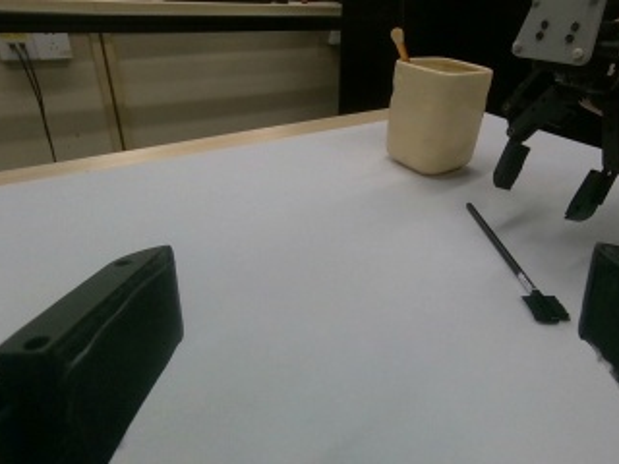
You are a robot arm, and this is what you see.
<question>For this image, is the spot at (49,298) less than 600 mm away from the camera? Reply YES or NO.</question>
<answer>YES.</answer>
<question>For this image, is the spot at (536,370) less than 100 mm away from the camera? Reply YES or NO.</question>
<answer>NO.</answer>
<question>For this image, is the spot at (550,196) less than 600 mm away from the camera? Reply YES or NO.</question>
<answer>YES.</answer>
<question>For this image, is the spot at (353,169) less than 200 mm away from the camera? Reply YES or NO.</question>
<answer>NO.</answer>
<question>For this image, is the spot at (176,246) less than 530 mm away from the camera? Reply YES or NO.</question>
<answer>YES.</answer>
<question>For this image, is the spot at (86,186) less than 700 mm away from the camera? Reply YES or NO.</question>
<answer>YES.</answer>
